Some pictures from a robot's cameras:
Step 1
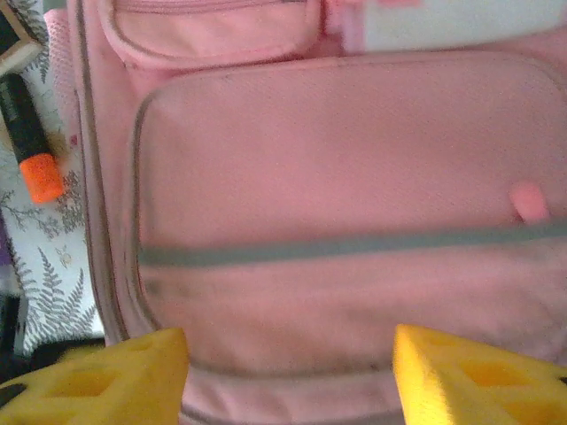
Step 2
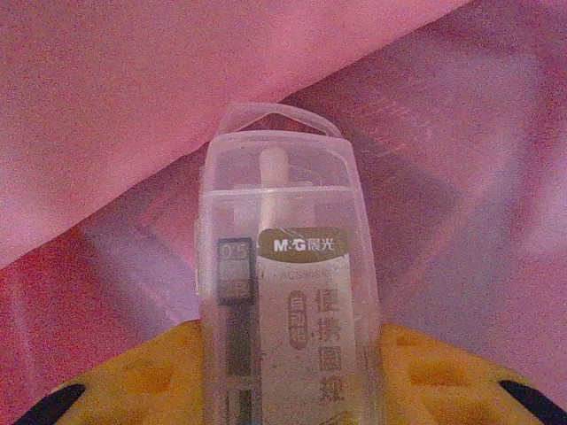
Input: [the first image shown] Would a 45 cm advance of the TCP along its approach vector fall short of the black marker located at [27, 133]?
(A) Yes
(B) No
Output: (B) No
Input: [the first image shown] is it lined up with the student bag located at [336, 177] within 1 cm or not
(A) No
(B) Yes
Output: (A) No
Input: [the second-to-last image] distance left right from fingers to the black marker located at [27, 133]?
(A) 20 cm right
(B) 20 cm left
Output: (B) 20 cm left
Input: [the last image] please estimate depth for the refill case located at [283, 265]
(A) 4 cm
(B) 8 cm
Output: (B) 8 cm
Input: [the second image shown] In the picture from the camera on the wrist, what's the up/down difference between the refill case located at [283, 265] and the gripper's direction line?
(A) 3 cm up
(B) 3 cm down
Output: (A) 3 cm up
